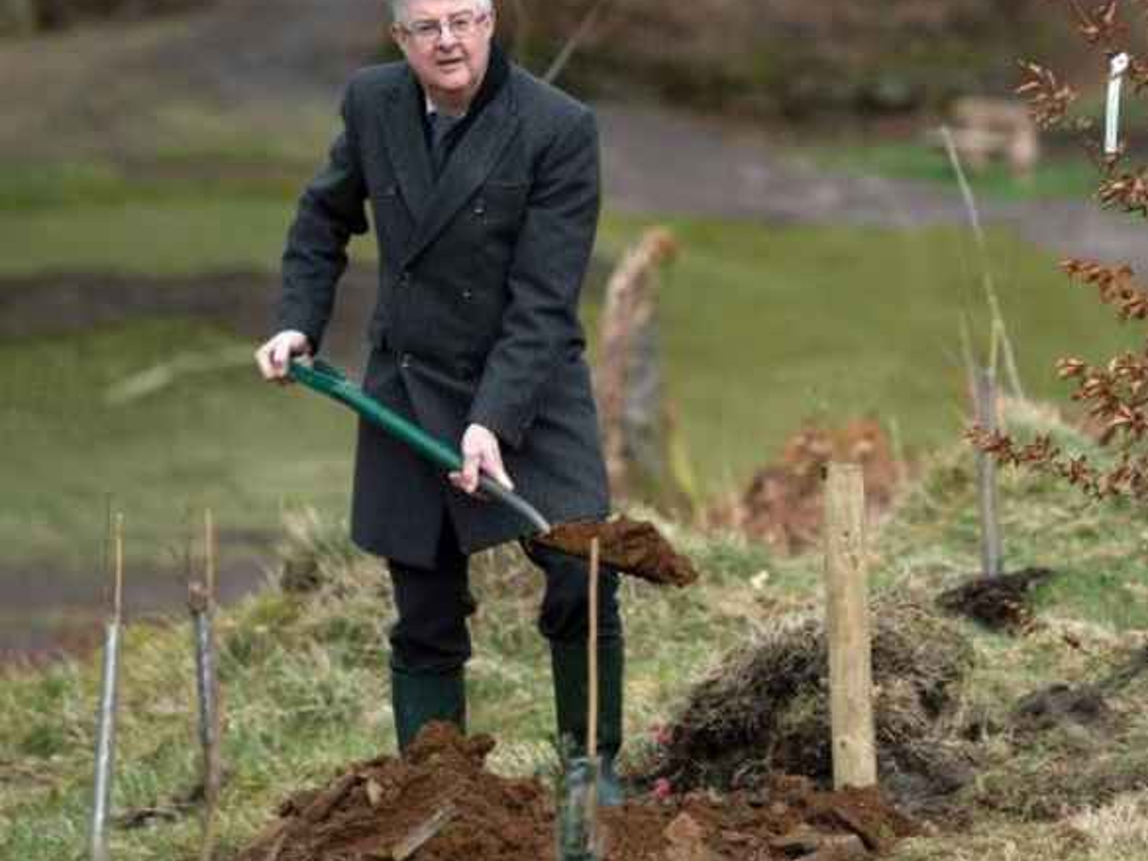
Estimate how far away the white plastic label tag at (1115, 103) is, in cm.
1179.7
